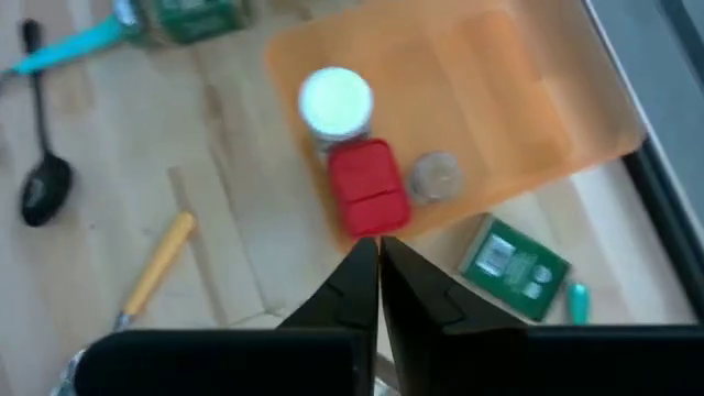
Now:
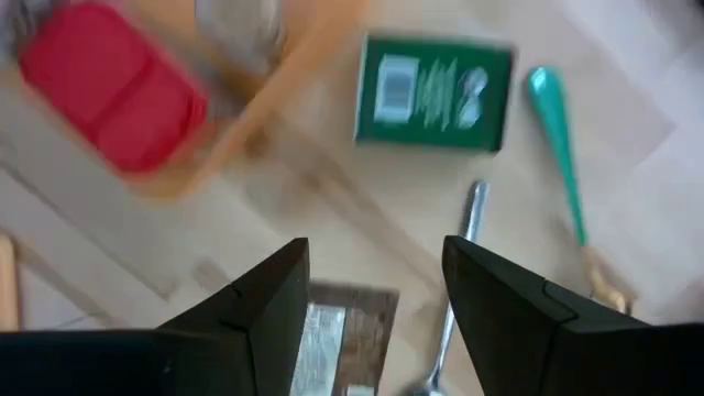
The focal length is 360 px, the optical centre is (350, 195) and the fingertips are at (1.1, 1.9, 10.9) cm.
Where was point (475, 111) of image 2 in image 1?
[536, 292]
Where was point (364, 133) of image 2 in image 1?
[469, 271]
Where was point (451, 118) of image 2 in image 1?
[520, 288]
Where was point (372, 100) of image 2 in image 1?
[480, 255]
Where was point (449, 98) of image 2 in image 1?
[525, 277]
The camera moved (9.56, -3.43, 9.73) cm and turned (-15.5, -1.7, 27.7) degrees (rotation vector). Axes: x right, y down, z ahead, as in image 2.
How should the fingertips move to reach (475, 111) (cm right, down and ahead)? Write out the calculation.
Same point in image 1: (536, 292)
Lens distortion: small
Without the rotation = (536, 292) rotated by (15.5, 1.7, -27.7) degrees = (550, 96)
Parallax in x = 550 - 475 = 75 px
Pixels from centre = 550 - 350 = 200 px
Depth = (focal length * move right - pixels from centre * move ahead) / parallax = (360 * 9.56 - 200 * 9.73) / 75 = (3441.6 - 1946) / 75 = 1495.6 / 75 = 19.9 cm
Right of the camera = (x - centre x) * depth / focal length = (475 - 350) * 19.9 / 360 = 6.9 cm
Down from the camera = (y - centre y) * depth / focal length = (111 - 195) * 19.9 / 360 = -4.6 cm
From the fingertips = (right, down, depth) - fingertips = (6.9, -4.6, 19.9) - (1.1, 1.9, 10.9) = (5.8, -6.5, 9.0) cm
If I closed now, would that point be between the fingertips? no
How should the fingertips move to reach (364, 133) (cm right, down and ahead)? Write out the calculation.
Same point in image 1: (469, 271)
Lens distortion: small
Without the rotation = (469, 271) rotated by (15.5, 1.7, -27.7) degrees = (480, 109)
Parallax in x = 480 - 364 = 116 px
Pixels from centre = 480 - 350 = 130 px
Depth = (focal length * move right - pixels from centre * move ahead) / parallax = (360 * 9.56 - 130 * 9.73) / 116 = (3441.6 - 1264.9) / 116 = 2176.7 / 116 = 18.8 cm
Right of the camera = (x - centre x) * depth / focal length = (364 - 350) * 18.8 / 360 = 0.7 cm
Down from the camera = (y - centre y) * depth / focal length = (133 - 195) * 18.8 / 360 = -3.2 cm
From the fingertips = (right, down, depth) - fingertips = (0.7, -3.2, 18.8) - (1.1, 1.9, 10.9) = (-0.4, -5.1, 7.9) cm
If I closed now, would that point be between the fingertips? no
